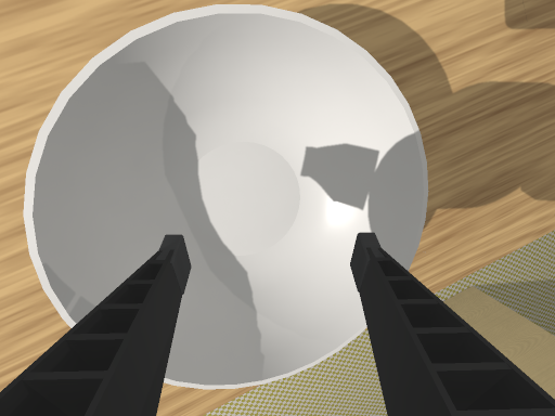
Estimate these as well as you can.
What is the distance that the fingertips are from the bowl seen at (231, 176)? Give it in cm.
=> 8.2 centimetres
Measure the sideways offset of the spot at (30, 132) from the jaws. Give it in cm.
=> left: 12.9 centimetres
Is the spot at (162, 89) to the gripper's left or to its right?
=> left
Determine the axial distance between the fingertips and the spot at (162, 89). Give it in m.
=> 0.062 metres
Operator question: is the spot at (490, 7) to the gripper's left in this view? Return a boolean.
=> false
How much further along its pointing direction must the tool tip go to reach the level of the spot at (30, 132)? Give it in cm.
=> 6.8 centimetres
